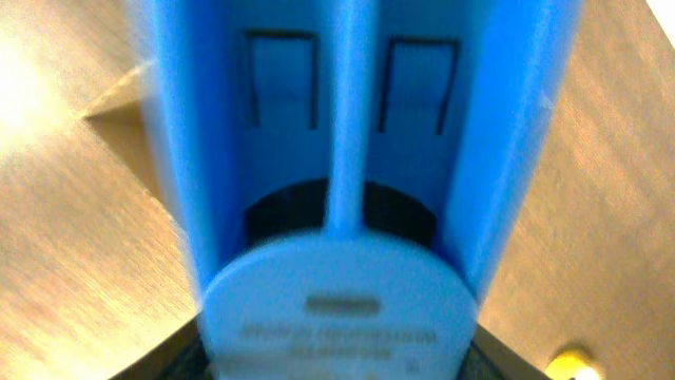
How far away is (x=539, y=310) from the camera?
377 mm

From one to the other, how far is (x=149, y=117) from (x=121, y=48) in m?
0.063

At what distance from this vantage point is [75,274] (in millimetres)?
318

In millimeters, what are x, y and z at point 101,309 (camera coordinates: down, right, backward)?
(116, -224, -326)

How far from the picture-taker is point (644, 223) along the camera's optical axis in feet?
1.231

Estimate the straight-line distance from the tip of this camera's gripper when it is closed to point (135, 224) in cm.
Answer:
29.0

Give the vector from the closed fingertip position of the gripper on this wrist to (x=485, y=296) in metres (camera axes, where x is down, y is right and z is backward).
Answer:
(0.081, 0.163, -0.272)

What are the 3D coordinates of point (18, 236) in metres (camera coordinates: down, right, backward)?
(0.044, -0.287, -0.308)

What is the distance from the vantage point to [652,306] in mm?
392

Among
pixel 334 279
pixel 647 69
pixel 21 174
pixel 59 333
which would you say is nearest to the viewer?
pixel 334 279

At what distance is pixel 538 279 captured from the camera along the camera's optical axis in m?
0.371

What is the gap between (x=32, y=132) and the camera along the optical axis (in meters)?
0.297

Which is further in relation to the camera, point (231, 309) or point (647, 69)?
point (647, 69)

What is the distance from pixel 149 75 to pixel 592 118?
43.4cm

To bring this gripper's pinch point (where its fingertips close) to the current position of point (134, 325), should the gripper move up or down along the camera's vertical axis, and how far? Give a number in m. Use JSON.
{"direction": "down", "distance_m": 0.099}

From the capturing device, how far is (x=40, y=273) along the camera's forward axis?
31.5 cm

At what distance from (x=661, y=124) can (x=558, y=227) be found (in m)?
0.153

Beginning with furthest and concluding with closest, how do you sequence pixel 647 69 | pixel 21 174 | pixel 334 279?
pixel 647 69 → pixel 21 174 → pixel 334 279

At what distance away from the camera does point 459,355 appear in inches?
2.56

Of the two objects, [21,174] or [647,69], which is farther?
[647,69]

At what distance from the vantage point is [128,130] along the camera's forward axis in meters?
0.305

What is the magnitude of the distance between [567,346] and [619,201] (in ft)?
0.570

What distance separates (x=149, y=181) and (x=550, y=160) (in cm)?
39.7

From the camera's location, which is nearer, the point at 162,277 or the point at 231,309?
the point at 231,309

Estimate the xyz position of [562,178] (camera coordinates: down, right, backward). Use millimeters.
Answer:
(-10, 240, -357)

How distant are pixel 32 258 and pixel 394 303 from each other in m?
0.388

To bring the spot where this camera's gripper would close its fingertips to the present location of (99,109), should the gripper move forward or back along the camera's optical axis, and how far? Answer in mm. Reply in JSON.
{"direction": "forward", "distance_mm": 205}
